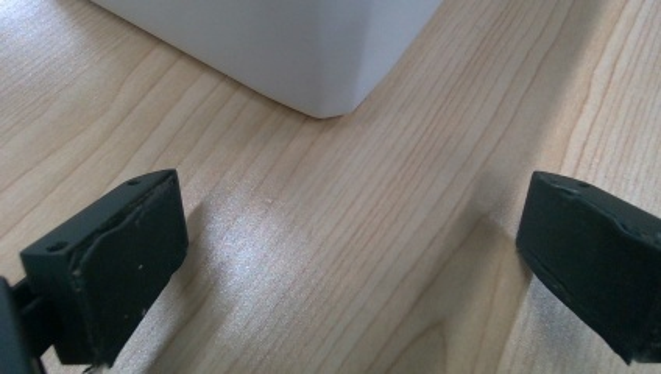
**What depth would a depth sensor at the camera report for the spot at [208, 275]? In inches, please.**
about 3.9 in

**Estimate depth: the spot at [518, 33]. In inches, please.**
about 5.3 in

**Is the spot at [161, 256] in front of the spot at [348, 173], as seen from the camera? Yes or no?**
yes

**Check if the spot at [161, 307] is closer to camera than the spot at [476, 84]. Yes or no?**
yes

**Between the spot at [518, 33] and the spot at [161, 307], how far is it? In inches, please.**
about 6.4 in

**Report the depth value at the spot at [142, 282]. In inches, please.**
about 2.8 in

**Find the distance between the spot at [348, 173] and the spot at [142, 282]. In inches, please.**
about 2.6 in

